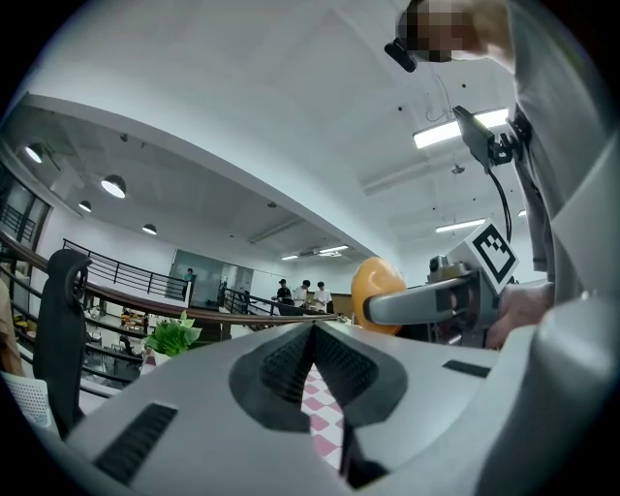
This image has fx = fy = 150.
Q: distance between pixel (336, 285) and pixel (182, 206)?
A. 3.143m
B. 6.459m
B
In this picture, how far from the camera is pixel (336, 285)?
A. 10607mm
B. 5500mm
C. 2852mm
B
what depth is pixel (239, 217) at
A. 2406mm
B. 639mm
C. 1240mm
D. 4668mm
D
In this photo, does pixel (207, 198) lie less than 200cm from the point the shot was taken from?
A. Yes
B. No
B
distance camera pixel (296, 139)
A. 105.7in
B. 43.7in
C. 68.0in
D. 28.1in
C
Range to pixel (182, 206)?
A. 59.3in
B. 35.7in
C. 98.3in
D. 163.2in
D
